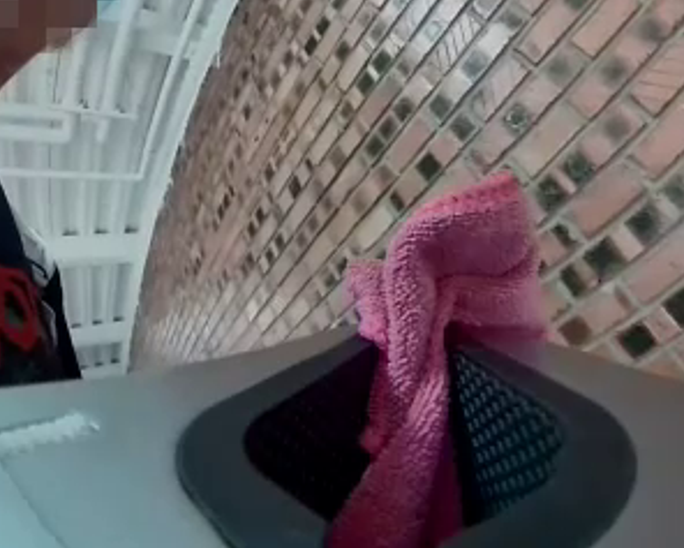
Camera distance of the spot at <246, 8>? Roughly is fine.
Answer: About 1.02 meters
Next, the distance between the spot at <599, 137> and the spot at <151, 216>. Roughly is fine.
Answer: About 2.26 meters
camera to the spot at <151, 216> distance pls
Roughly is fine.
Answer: About 2.05 meters
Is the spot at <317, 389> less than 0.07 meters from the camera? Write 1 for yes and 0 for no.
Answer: 0
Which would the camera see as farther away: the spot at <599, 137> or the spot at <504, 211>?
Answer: The spot at <599, 137>
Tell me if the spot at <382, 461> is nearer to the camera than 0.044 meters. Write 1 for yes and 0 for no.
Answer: 0
